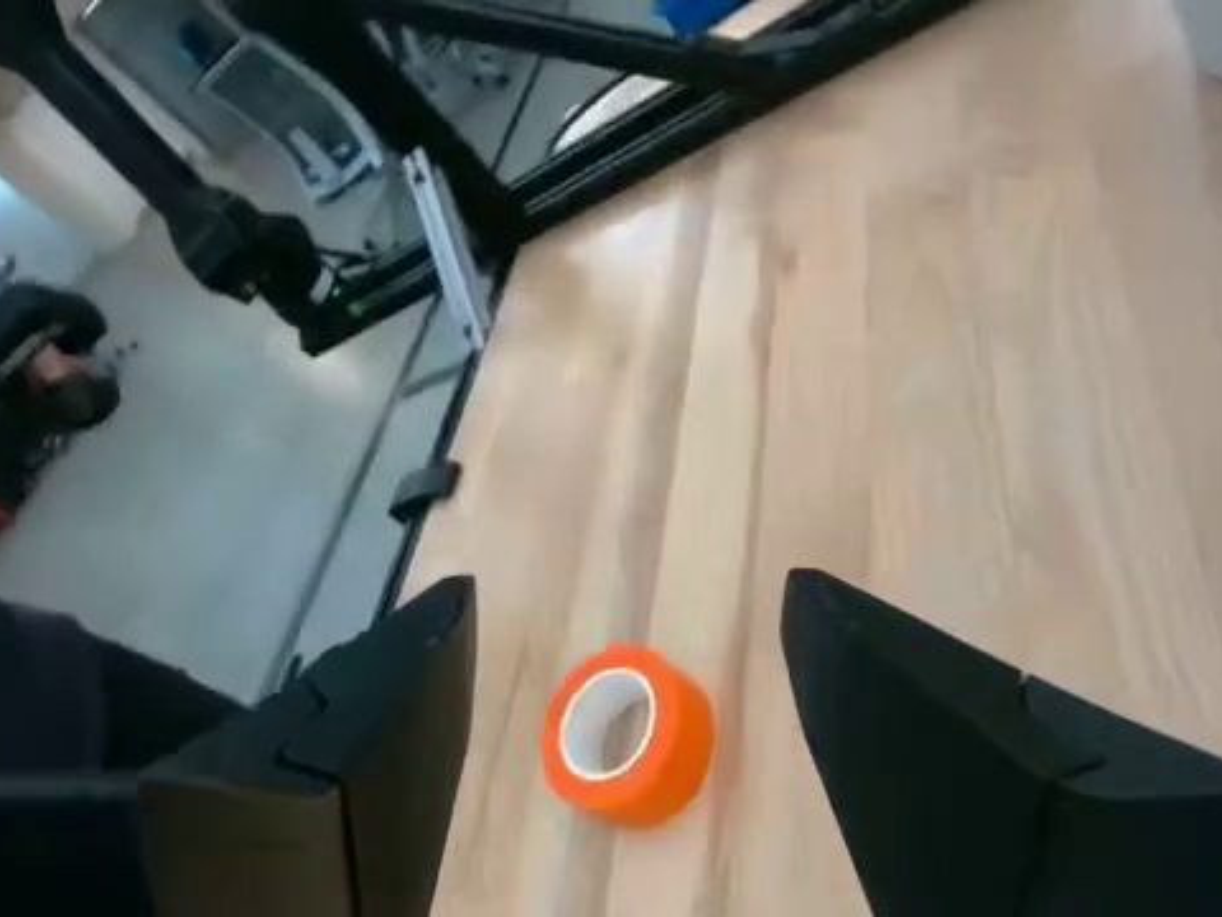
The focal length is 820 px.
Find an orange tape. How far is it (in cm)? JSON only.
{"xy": [632, 790], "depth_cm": 27.7}
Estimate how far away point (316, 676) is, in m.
0.074
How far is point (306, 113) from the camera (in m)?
3.295
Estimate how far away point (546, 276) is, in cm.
59.4
